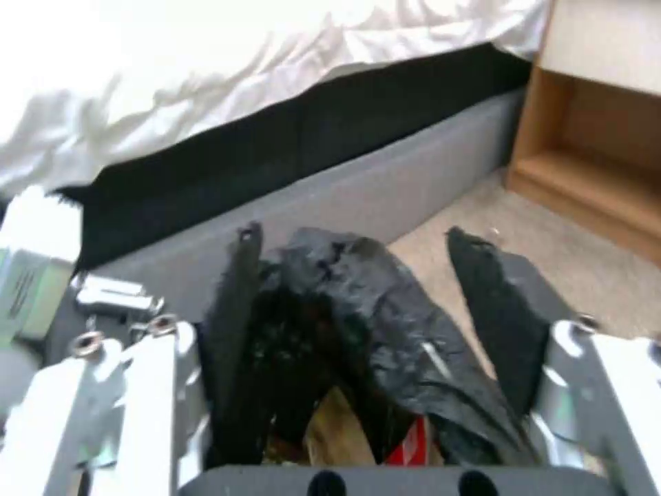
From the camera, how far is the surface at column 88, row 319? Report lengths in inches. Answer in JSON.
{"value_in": 7.8}
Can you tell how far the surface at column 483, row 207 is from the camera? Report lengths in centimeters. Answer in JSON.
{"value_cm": 95.4}
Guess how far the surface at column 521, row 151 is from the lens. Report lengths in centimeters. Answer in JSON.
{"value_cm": 97.2}
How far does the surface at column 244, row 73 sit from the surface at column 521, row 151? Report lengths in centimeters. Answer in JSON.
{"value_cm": 85.9}
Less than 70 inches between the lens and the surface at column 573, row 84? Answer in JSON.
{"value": true}
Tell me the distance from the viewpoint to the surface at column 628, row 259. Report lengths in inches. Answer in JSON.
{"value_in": 31.3}
